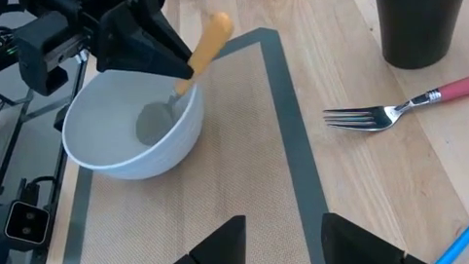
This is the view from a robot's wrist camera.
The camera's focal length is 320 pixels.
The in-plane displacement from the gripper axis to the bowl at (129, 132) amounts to 0.161 m to the left and 0.033 m down.
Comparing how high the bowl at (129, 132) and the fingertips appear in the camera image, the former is higher.
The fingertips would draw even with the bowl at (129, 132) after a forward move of 0.283 m.
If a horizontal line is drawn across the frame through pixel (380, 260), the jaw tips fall above it.
